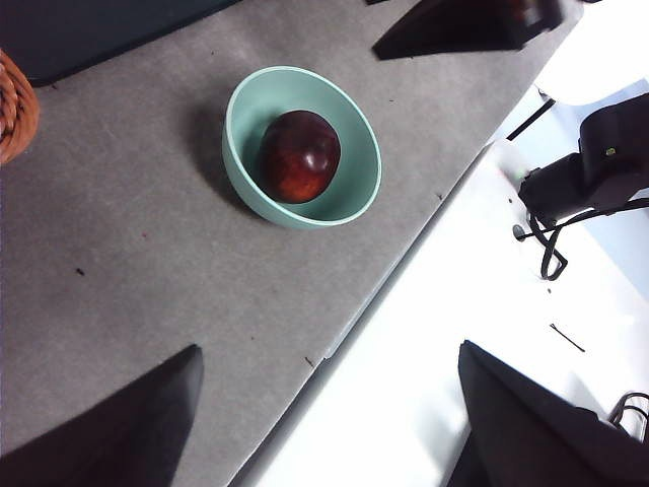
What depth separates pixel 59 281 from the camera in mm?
265

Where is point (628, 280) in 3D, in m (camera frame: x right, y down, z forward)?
(0.380, 0.047, 0.595)

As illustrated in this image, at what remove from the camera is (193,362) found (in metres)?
0.114

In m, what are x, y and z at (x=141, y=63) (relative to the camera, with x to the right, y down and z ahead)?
(-0.136, -0.129, 0.331)

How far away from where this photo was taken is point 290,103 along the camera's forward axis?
0.357 metres

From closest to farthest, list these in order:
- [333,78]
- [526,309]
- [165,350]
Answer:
[165,350]
[333,78]
[526,309]

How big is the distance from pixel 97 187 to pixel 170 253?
60mm

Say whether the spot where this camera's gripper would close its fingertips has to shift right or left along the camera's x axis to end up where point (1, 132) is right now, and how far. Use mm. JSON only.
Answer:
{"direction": "left", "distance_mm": 154}

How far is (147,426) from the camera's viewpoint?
92mm

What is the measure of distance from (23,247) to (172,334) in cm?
9.6

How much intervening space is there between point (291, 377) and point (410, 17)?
23.5 cm

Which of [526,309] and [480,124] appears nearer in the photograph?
[526,309]

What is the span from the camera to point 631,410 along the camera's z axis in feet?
1.693

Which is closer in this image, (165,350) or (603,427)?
(603,427)

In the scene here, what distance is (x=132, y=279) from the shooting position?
28.5 cm

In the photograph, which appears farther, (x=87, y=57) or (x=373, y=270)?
(x=373, y=270)

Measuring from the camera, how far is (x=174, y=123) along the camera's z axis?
331 mm

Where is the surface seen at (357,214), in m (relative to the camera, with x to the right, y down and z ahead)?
(0.018, -0.021, 0.321)

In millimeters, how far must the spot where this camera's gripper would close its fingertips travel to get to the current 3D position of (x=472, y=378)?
35

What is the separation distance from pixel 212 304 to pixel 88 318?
0.238ft

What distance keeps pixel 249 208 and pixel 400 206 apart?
14.8 cm

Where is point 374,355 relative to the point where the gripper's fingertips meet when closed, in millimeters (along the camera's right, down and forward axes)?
(32, 58, 238)

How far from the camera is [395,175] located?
434 mm

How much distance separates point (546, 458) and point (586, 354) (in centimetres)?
49.4

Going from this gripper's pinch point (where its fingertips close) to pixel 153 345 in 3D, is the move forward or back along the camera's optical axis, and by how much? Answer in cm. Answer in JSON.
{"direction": "forward", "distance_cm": 15.8}

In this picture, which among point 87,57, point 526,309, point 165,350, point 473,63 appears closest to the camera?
point 165,350

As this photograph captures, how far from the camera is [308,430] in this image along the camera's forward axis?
31.6 cm
